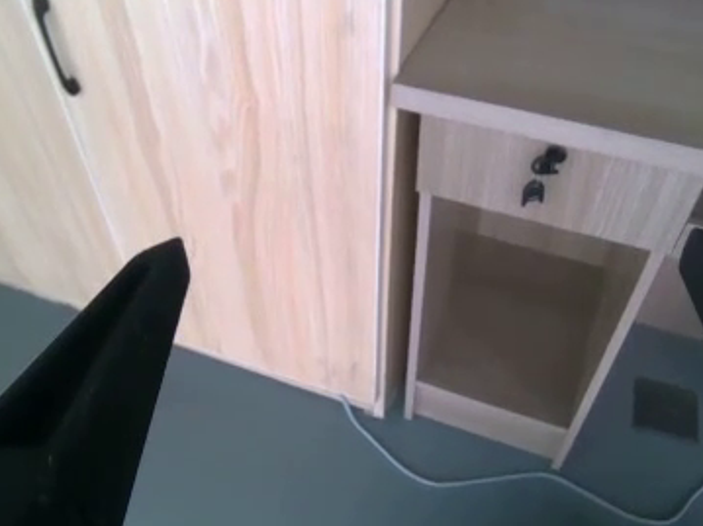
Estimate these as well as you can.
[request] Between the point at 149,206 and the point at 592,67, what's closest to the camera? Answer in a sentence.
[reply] The point at 592,67 sits closer.
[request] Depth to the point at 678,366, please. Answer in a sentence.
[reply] The depth is 44.2 inches.
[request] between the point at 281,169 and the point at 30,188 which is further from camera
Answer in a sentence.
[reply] The point at 30,188 is further away.
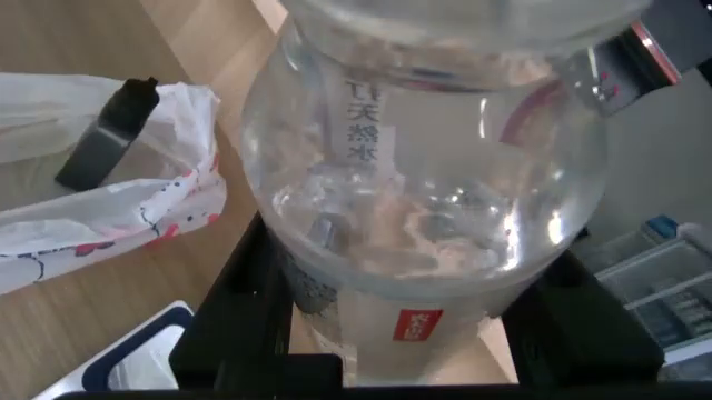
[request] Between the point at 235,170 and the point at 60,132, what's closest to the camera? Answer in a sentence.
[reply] The point at 60,132 sits closer.
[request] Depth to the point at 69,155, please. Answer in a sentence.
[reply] The depth is 14.9 inches.
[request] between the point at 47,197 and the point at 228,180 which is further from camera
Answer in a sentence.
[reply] The point at 228,180 is further away.
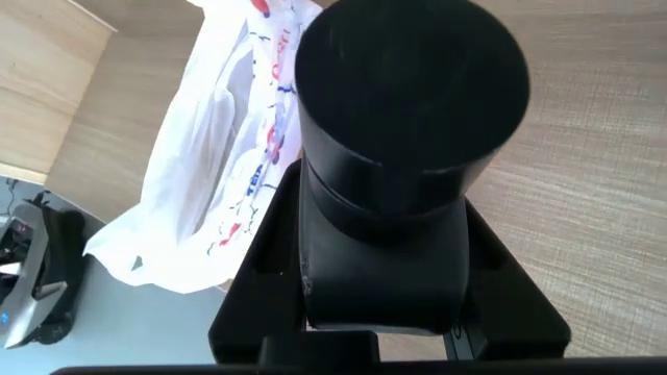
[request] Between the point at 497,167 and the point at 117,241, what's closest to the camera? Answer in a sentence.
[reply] The point at 497,167 sits closer.
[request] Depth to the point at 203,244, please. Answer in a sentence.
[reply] The depth is 13.6 inches.
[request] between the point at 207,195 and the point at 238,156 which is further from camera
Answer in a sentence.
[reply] The point at 207,195 is further away.
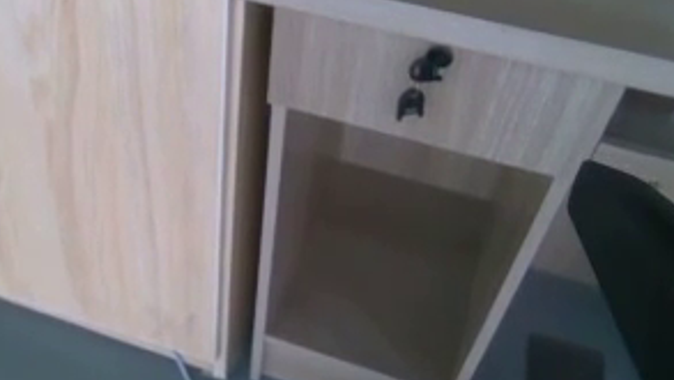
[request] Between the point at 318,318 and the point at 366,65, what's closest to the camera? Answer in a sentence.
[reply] The point at 366,65 sits closer.
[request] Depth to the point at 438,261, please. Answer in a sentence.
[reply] The depth is 42.8 inches.
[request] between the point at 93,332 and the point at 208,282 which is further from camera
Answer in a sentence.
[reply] The point at 93,332 is further away.
